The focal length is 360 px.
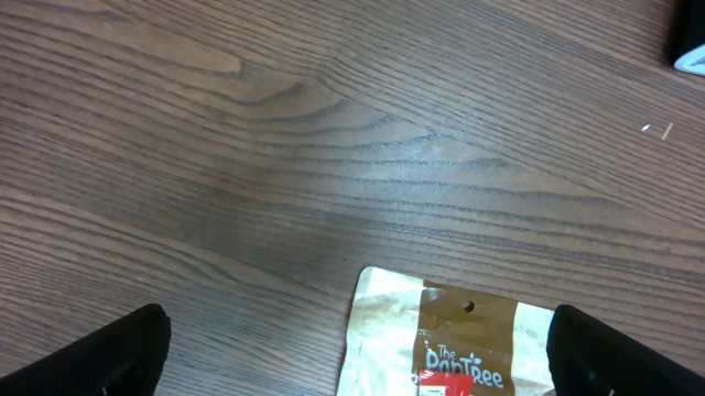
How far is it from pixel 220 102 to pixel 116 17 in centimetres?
8.2

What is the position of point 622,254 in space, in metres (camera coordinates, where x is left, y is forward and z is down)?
(-0.197, 0.260, 0.041)

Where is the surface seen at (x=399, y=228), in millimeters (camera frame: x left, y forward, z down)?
(-31, 245, 20)

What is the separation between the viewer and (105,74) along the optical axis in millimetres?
223

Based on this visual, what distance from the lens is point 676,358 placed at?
270mm

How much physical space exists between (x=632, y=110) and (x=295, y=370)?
0.301 metres

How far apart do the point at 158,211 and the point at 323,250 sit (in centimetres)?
11.0

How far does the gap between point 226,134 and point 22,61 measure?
129 millimetres

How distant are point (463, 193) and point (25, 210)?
0.284 metres

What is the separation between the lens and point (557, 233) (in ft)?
0.837

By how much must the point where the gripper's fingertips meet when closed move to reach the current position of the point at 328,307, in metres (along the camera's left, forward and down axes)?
(0.017, 0.150, 0.041)

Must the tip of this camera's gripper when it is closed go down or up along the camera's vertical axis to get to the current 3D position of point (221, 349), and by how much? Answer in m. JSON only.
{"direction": "down", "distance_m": 0.068}

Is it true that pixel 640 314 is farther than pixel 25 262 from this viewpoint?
Yes

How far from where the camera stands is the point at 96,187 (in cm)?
22.6

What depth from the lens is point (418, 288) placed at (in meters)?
0.249

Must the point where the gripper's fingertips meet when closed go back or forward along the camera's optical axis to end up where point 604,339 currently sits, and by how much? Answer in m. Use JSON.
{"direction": "back", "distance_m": 0.023}

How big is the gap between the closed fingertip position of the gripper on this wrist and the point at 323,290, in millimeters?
153

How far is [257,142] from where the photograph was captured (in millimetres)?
234

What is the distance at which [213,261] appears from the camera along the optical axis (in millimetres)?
236

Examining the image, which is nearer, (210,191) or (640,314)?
(210,191)

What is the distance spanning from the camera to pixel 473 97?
0.798ft

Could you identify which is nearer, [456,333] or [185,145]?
[185,145]

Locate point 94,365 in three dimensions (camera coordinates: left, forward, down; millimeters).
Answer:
(50, 68, 32)

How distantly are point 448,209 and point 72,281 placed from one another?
253mm

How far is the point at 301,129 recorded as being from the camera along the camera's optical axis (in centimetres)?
23.5
